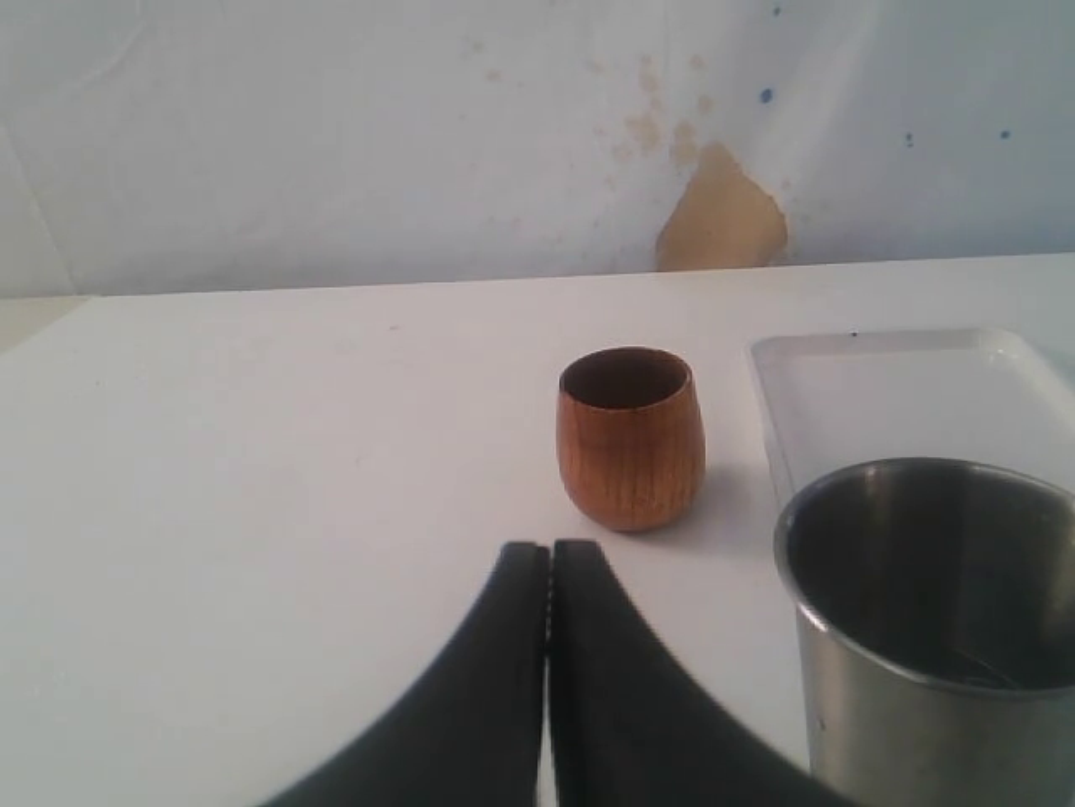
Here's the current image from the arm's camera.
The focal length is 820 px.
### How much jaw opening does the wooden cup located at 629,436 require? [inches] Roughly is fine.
About 3 in

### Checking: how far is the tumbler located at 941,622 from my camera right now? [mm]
About 281 mm

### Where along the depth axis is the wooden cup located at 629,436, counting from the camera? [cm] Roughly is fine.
About 38 cm

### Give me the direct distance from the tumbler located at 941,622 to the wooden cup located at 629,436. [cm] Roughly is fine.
About 15 cm

